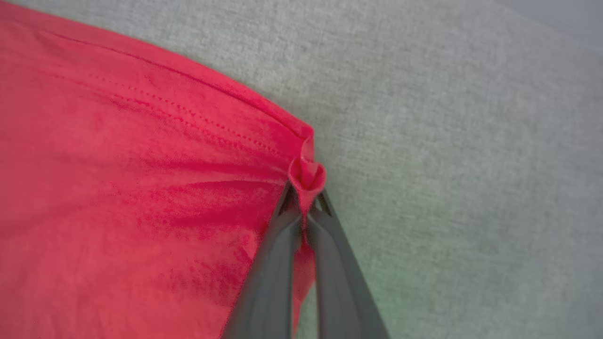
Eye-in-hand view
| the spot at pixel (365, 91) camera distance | 4 in |
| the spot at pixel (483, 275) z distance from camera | 4 in |
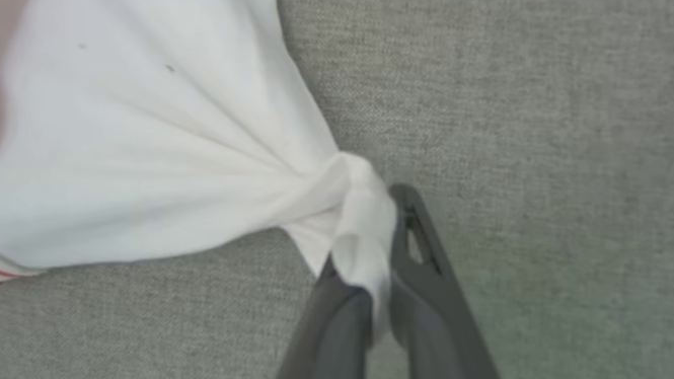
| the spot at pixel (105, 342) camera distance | 6 in |
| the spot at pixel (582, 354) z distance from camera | 5 in |
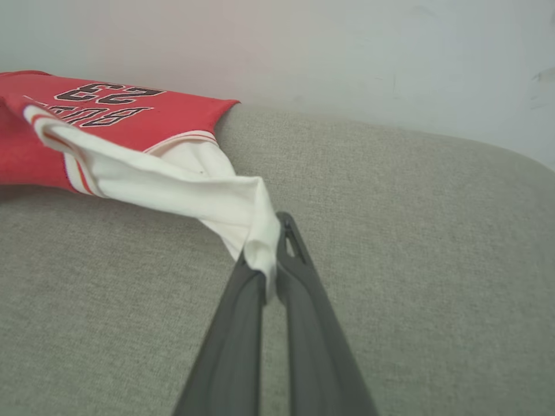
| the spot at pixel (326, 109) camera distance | 19 in |
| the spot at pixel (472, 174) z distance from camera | 11 in |
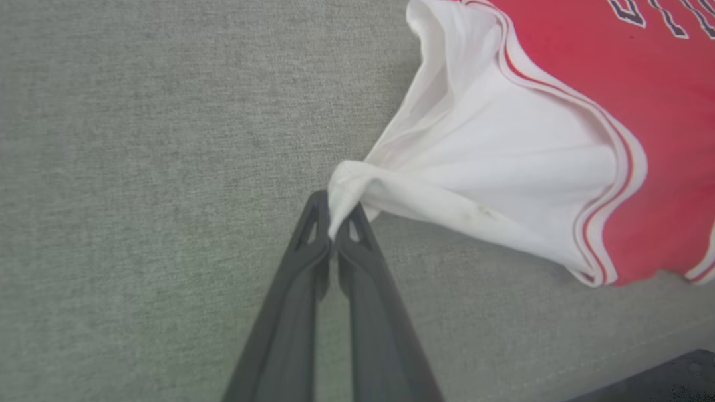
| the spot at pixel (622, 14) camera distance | 7 in |
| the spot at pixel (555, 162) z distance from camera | 5 in |
